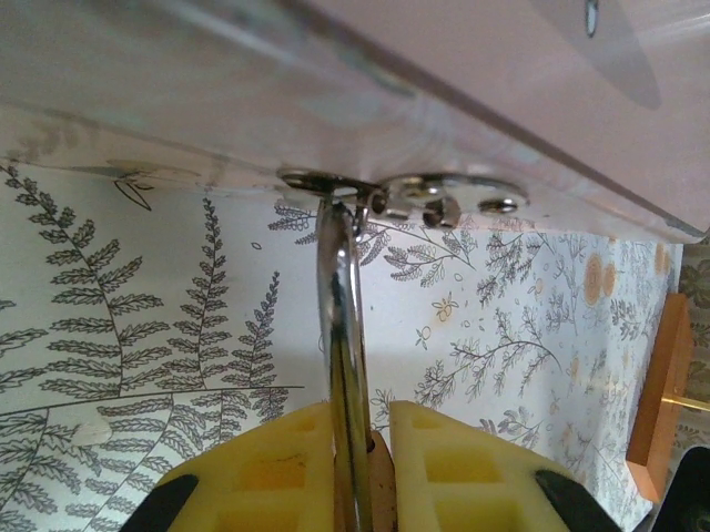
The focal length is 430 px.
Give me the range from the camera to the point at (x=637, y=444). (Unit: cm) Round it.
Roughly 43cm from the viewpoint.
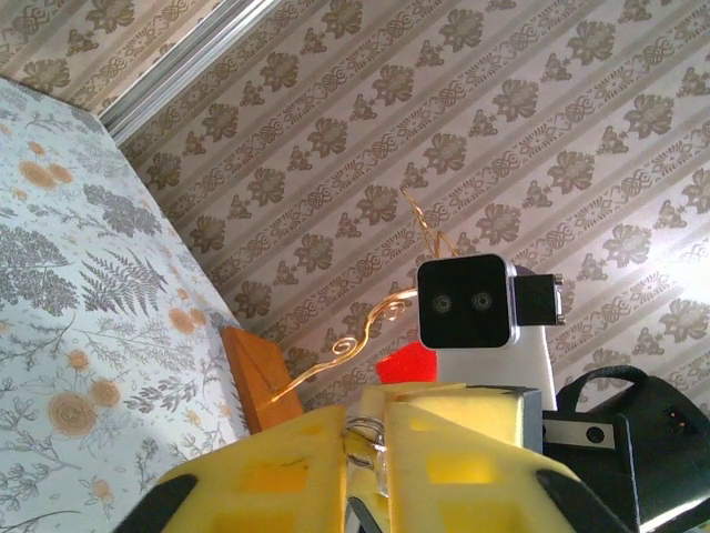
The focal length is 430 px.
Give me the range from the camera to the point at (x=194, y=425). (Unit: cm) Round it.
Roughly 47cm from the viewpoint.
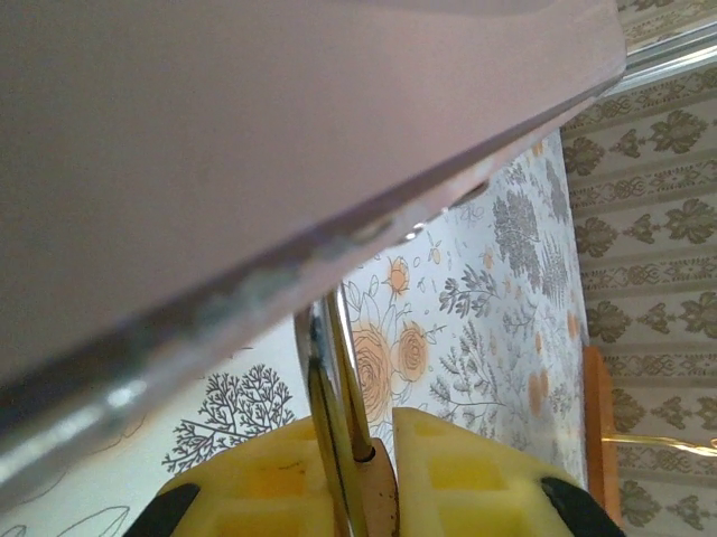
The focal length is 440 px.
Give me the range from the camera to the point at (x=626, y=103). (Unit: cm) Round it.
Roughly 71cm from the viewpoint.
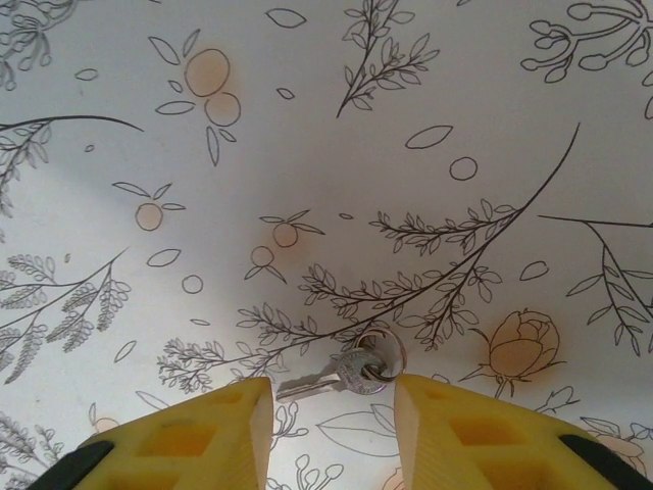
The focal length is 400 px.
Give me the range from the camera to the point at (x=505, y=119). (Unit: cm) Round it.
Roughly 9cm from the viewpoint.
